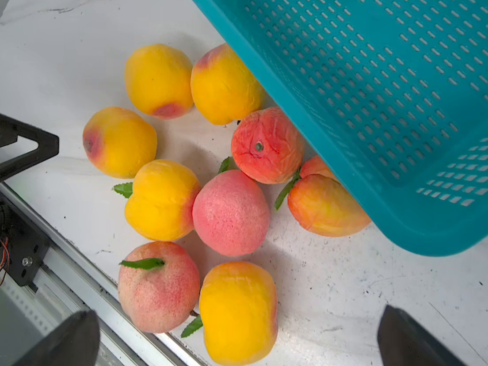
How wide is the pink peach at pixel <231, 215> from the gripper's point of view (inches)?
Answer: 2.8 in
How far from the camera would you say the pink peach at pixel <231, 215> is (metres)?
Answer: 0.261 m
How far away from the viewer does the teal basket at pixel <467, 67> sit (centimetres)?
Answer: 27.9 cm
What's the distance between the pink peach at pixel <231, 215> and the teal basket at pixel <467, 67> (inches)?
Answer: 10.0 in
